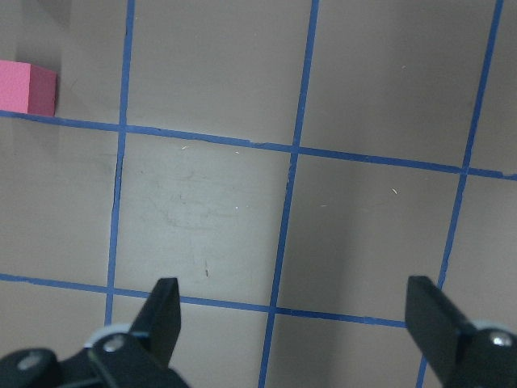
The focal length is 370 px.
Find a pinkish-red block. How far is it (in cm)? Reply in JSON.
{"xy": [27, 85], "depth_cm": 44.2}
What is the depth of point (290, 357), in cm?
54.7
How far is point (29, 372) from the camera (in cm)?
8.8
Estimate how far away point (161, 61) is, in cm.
50.2
